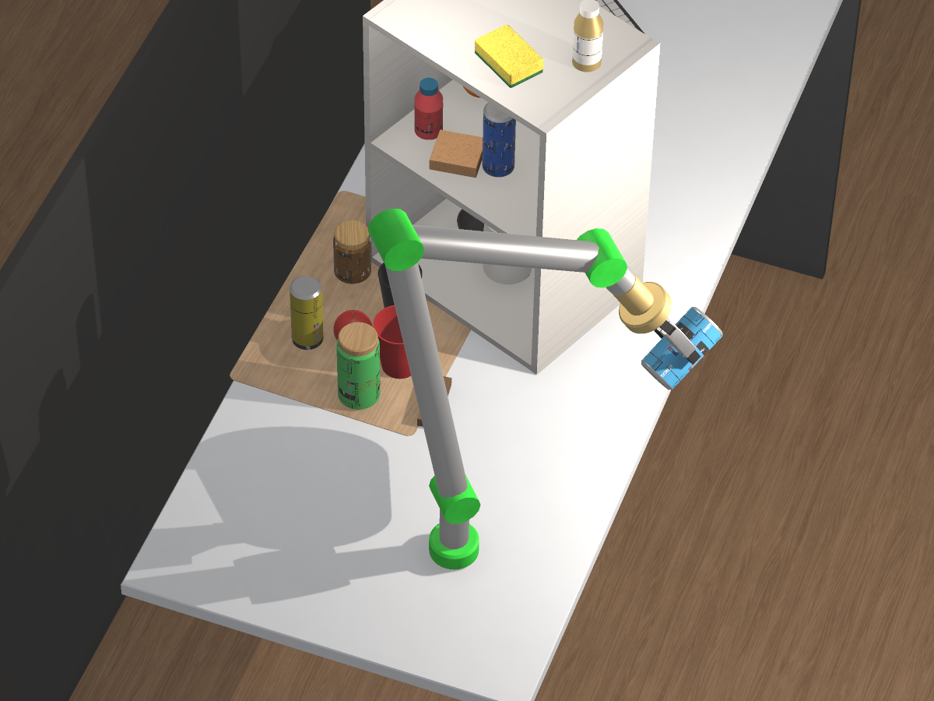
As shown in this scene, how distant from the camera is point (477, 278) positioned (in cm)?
588.9

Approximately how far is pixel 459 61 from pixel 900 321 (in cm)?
189.3

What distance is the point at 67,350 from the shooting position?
19.283 feet

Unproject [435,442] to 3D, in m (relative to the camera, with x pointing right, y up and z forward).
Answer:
(-0.048, -0.139, 5.265)

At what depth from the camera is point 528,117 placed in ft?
17.583

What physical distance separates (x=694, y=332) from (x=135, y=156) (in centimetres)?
114.3

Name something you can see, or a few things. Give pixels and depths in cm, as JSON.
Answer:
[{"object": "bottle", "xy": [588, 37], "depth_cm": 537.1}]

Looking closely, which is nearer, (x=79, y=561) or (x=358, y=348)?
(x=358, y=348)

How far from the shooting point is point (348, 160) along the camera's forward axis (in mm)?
7215

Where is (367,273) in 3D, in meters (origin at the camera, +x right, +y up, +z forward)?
(-0.169, 0.130, 5.888)

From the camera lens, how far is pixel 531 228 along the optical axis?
18.325 feet

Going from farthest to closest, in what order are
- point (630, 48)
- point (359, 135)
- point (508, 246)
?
point (359, 135) > point (630, 48) > point (508, 246)

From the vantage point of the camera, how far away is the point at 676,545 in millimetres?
6671

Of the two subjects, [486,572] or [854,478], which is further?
[854,478]

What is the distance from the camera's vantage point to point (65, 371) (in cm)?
590.0

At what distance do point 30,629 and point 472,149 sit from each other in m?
1.210

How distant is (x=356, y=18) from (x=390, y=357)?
145.2 cm

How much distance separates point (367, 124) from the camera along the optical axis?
5.681 metres
